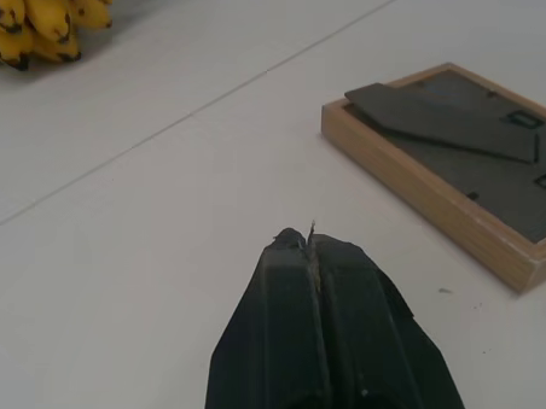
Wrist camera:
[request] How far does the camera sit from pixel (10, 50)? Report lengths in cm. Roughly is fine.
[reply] 40 cm
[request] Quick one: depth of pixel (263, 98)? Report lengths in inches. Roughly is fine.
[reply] 15 in
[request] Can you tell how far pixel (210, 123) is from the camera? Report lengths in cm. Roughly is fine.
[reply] 35 cm
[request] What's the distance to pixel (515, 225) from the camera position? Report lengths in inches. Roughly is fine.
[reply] 9 in
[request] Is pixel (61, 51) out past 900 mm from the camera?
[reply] no
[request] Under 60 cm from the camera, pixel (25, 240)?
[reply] yes
